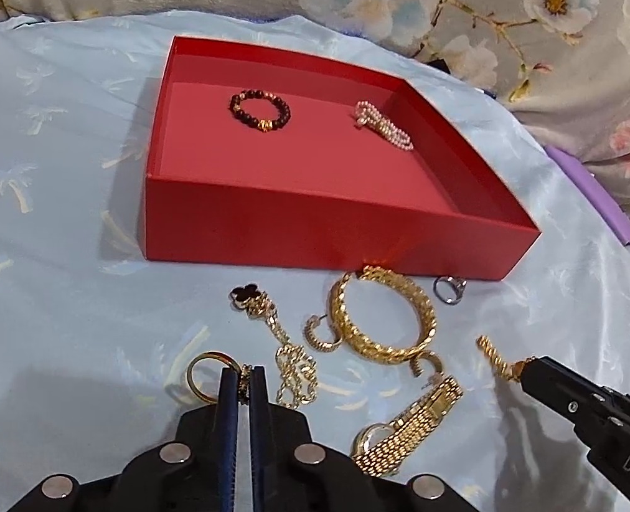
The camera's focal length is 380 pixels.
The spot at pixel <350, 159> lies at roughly 30.8cm from the camera.
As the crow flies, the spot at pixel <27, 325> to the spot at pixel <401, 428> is 16.6cm.
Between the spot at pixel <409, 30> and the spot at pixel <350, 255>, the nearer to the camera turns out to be the spot at pixel <350, 255>.
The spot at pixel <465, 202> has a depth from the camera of 30.3cm.
